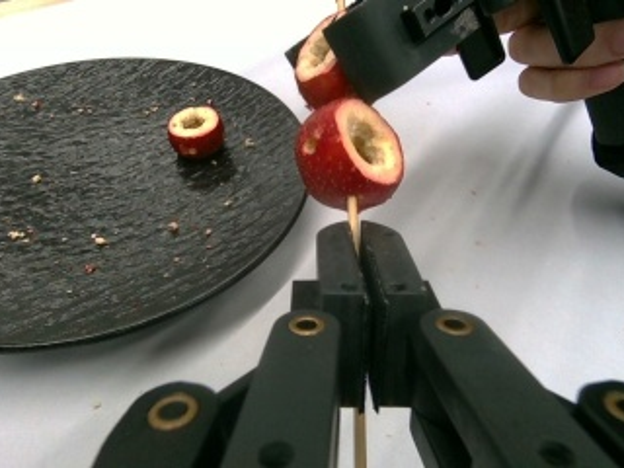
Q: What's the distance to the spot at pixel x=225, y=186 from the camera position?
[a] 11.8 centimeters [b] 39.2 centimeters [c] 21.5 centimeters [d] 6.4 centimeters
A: c
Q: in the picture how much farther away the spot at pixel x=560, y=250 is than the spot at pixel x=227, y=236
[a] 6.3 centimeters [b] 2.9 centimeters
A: b
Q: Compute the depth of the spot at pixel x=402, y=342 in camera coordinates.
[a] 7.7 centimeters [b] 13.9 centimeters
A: a
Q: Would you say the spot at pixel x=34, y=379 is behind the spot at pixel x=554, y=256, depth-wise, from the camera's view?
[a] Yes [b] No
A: b
